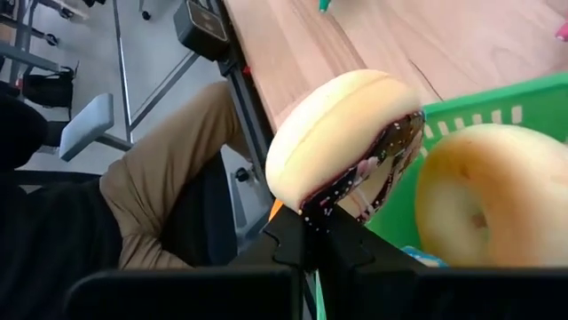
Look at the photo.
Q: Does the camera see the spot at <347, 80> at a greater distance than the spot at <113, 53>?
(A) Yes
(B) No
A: (B)
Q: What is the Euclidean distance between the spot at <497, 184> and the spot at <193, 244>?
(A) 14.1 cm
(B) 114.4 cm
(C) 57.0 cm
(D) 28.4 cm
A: (C)
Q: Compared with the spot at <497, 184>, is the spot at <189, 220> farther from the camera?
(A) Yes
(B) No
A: (A)
